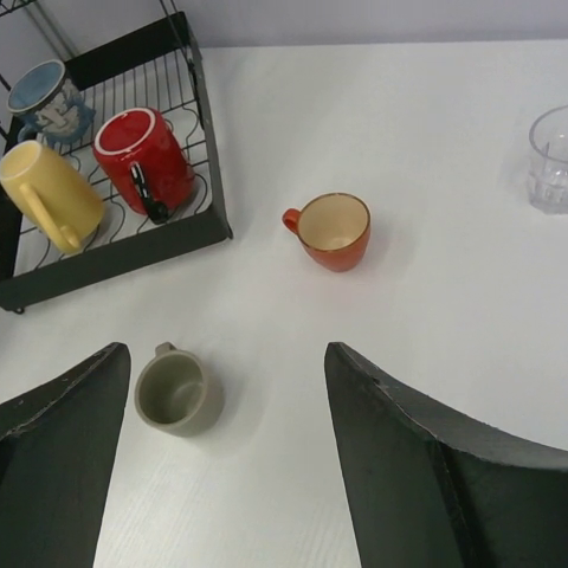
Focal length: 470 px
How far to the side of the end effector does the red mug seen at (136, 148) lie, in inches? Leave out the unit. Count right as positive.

-4

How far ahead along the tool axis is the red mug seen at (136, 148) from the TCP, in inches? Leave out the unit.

13

